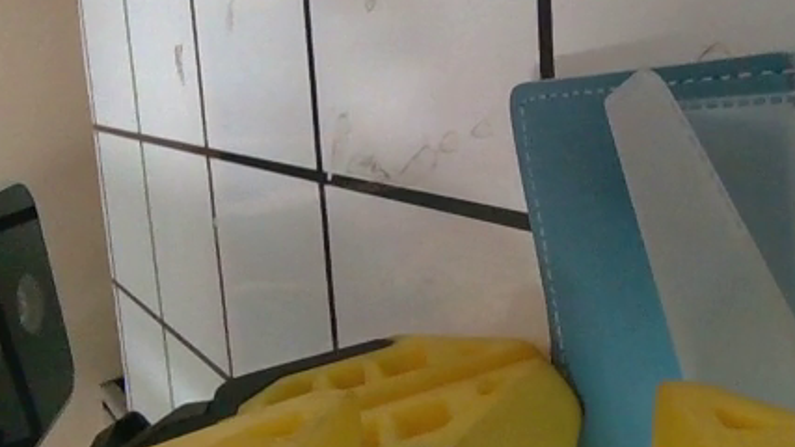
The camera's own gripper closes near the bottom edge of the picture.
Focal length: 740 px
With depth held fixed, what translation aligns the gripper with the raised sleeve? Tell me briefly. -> Jog 3.0 centimeters to the right and 1.2 centimeters up.
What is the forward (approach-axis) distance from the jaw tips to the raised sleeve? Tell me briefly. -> Around 2.4 centimeters to go.
